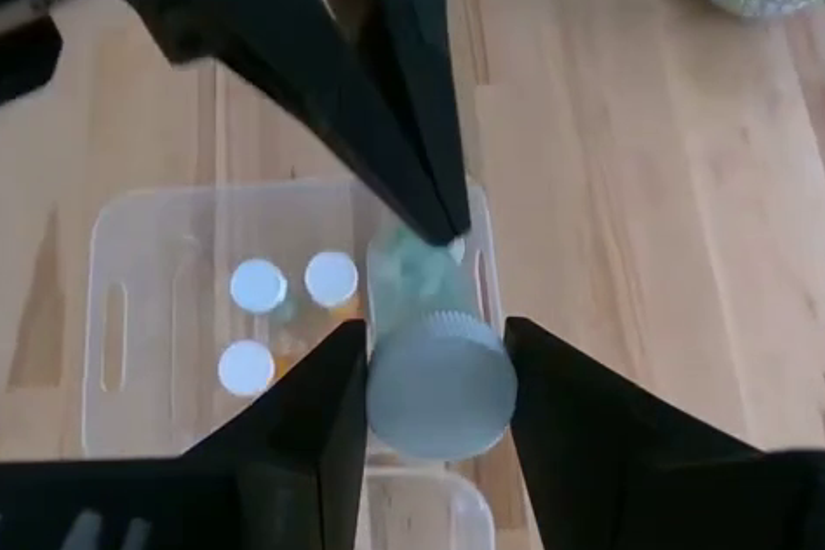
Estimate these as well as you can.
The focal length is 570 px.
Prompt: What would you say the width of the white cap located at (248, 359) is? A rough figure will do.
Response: 3 cm

